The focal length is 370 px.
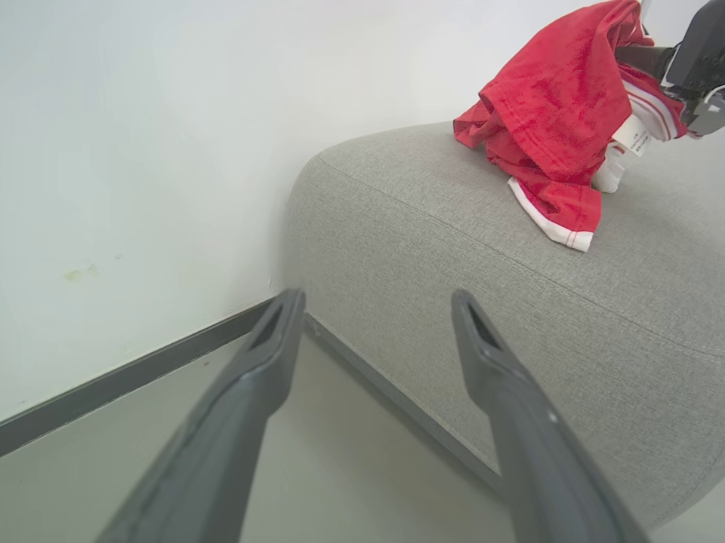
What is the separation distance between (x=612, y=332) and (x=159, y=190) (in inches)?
19.66

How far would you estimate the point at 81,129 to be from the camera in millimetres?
369

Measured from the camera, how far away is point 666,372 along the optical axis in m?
0.273

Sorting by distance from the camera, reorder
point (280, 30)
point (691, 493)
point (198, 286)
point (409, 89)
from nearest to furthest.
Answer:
point (691, 493) < point (280, 30) < point (198, 286) < point (409, 89)

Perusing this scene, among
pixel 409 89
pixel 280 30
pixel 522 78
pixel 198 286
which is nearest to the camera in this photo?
pixel 522 78

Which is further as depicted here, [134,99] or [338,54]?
[338,54]

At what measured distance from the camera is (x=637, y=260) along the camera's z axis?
32.4cm

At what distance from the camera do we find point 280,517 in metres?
0.429

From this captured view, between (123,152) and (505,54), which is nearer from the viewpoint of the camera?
(123,152)

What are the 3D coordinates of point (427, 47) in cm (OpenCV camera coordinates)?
(11.4, -39.7, 65.6)

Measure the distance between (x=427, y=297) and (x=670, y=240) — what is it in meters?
0.247

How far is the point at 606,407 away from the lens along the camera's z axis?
0.963ft

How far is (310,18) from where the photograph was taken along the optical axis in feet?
1.588

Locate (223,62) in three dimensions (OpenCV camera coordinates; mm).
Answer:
(-161, -242, 435)

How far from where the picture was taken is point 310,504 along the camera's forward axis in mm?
445

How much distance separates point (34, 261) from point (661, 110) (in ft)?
2.178

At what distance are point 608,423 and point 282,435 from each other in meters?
0.404

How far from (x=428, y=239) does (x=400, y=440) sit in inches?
12.50

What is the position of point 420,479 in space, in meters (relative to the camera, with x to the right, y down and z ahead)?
(0.079, 0.284, 0.484)

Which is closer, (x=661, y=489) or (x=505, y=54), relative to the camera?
(x=661, y=489)

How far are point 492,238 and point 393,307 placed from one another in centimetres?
13.5

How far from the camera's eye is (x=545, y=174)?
14.50 inches

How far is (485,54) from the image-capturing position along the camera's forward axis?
0.781 metres
